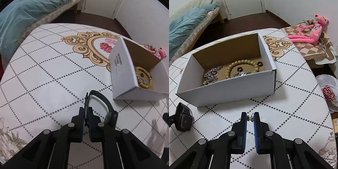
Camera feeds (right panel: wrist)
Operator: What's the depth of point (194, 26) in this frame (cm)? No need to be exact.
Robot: Approximately 64 cm.
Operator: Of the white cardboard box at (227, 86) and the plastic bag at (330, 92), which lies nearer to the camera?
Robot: The white cardboard box, by the look of it.
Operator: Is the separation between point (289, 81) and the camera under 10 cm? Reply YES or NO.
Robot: NO
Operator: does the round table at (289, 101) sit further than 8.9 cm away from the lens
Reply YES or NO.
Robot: YES
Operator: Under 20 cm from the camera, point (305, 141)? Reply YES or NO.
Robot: YES
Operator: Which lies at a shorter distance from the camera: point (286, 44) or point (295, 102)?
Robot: Point (295, 102).
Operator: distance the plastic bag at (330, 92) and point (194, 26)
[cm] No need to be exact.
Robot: 118 cm
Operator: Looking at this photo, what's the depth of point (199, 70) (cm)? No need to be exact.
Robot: Estimated at 22 cm.
